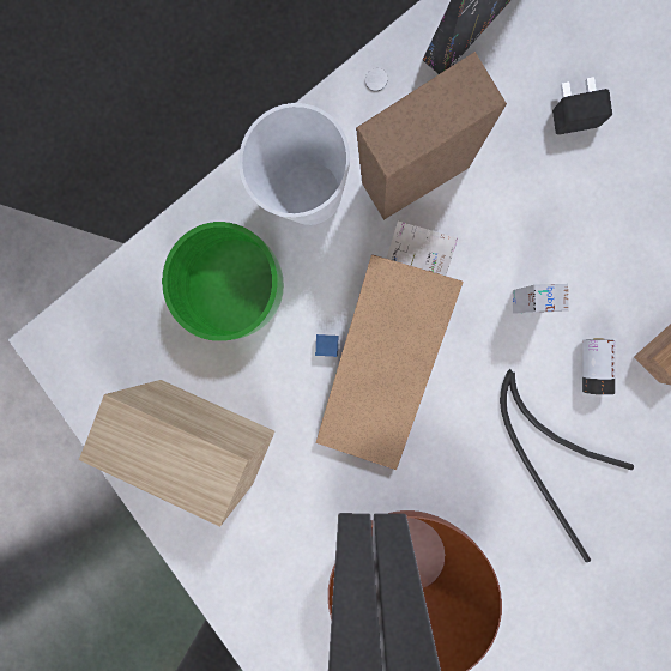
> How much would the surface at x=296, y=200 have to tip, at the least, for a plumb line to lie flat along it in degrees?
90°
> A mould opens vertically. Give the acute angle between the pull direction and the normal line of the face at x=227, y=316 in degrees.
0°
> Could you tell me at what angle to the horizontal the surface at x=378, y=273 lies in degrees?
11°
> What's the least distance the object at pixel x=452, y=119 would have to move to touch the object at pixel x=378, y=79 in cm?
7 centimeters
